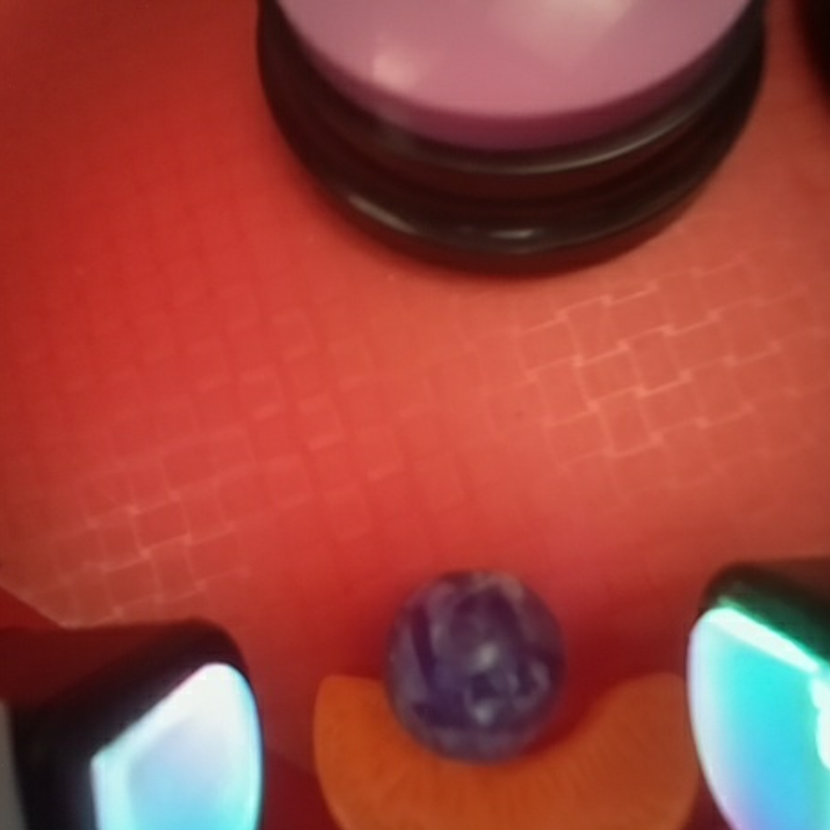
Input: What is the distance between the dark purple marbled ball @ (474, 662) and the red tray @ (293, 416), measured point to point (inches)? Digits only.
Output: 2.0
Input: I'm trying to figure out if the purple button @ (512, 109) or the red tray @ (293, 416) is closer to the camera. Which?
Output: purple button
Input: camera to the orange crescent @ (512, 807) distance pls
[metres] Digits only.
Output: 0.082
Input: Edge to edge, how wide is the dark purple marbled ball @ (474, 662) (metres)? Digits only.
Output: 0.024
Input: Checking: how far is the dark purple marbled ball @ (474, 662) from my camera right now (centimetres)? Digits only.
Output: 7.6
